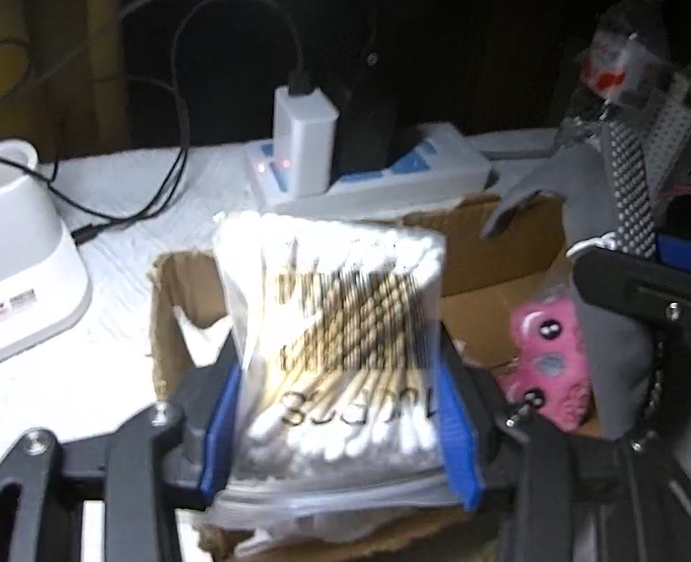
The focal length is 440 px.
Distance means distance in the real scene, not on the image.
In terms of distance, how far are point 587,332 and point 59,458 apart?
0.159 meters

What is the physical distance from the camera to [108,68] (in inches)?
13.72

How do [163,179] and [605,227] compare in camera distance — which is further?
[163,179]

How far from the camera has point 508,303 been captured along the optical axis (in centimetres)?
27.2

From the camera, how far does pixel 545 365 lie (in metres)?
0.201

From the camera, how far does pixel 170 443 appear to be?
7.7 cm

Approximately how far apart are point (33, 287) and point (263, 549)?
0.197m

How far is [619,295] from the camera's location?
0.398ft

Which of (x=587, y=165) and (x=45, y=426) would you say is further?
(x=45, y=426)

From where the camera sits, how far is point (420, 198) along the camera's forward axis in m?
0.317

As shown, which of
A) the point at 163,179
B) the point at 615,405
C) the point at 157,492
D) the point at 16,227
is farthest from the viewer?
the point at 163,179

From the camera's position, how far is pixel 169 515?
0.203 ft

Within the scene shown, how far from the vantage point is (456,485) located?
82 millimetres

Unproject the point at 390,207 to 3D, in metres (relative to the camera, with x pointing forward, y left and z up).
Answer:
(0.308, -0.032, 0.052)

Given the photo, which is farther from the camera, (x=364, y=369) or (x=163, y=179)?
(x=163, y=179)

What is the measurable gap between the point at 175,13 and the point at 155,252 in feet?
0.824

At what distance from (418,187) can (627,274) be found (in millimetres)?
209

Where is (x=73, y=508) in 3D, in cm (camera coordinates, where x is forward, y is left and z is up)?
(6.7, 5.3, -4.8)

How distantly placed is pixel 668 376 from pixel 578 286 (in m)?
0.058

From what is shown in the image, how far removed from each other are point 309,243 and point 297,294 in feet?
0.047

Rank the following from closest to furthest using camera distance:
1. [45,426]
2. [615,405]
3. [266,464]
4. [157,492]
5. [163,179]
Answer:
[157,492], [266,464], [615,405], [45,426], [163,179]

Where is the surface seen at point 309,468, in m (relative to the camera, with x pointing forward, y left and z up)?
(0.095, 0.008, -0.044)

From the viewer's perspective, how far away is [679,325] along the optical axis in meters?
0.103
